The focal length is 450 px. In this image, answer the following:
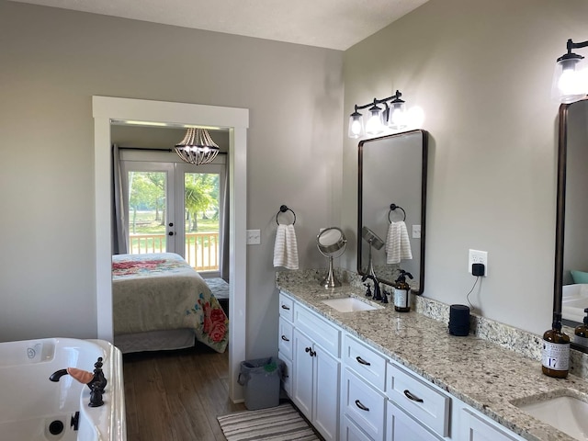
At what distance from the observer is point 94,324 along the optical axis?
2.84 m

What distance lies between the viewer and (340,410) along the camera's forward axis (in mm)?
2438

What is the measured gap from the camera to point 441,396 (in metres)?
1.64

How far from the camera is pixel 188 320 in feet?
13.6

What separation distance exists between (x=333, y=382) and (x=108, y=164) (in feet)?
6.15

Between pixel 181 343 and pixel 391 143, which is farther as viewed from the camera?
pixel 181 343

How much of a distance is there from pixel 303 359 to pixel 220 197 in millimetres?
4518

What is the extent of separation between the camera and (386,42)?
2844mm

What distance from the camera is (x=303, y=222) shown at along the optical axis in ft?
10.9

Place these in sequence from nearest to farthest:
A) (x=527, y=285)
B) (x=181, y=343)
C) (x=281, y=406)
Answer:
(x=527, y=285) < (x=281, y=406) < (x=181, y=343)

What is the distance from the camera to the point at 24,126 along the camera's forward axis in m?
2.61

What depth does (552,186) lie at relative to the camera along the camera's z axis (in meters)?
1.77

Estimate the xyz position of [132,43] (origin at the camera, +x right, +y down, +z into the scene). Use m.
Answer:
(-1.02, -1.12, 2.81)

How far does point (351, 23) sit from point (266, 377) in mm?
2417

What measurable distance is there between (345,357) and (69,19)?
254 cm

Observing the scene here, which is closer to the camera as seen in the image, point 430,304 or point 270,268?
point 430,304

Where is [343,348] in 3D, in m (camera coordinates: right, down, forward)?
(0.26, 0.69, 2.39)

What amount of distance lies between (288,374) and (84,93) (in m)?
2.27

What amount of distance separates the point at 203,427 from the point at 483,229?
213 centimetres

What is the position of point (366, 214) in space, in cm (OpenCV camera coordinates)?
(50, -4, 309)

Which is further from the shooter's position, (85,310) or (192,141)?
(192,141)

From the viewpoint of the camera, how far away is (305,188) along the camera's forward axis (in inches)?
130

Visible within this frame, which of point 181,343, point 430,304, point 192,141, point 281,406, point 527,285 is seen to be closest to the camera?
point 527,285
